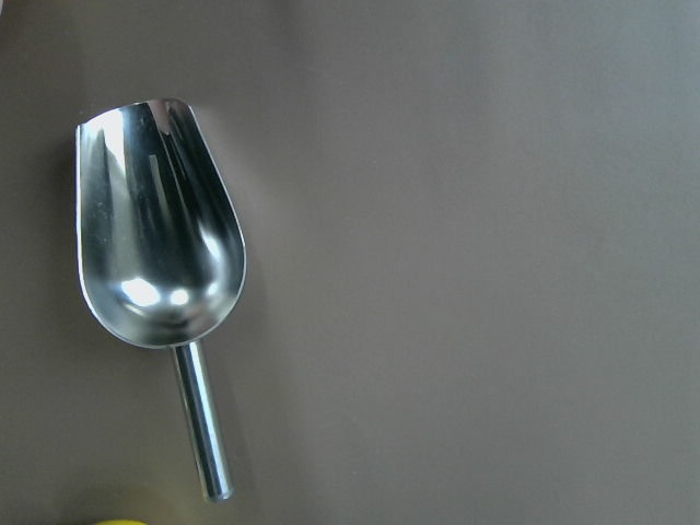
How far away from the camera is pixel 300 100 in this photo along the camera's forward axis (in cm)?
31.4

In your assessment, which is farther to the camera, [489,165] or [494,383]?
[494,383]

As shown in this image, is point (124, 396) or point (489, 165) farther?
point (124, 396)

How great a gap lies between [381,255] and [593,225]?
0.14 meters

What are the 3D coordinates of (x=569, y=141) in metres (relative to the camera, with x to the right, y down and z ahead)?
(0.137, -0.075, 0.319)

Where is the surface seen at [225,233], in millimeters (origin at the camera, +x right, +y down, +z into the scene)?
(-73, -16, 296)

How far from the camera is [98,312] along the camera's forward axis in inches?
11.43

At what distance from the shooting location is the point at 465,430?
0.35 meters

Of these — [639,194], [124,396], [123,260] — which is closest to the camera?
[123,260]

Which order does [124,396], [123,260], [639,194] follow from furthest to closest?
[124,396]
[639,194]
[123,260]

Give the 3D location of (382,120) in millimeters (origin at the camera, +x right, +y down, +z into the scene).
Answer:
(19, -88, 316)

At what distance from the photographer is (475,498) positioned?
1.179 ft

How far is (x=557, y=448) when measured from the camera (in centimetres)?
35.3

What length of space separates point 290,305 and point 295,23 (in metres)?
0.18

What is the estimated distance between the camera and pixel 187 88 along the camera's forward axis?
12.32 inches

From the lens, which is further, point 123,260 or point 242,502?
point 242,502

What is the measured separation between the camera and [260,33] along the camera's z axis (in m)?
0.31

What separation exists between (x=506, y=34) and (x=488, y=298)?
0.17 meters

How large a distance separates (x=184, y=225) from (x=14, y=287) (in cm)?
13.1

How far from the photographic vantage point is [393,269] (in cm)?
33.2

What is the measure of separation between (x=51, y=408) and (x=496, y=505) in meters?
0.32

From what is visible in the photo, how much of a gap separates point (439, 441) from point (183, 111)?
27.3 centimetres

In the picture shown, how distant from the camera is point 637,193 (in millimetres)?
324
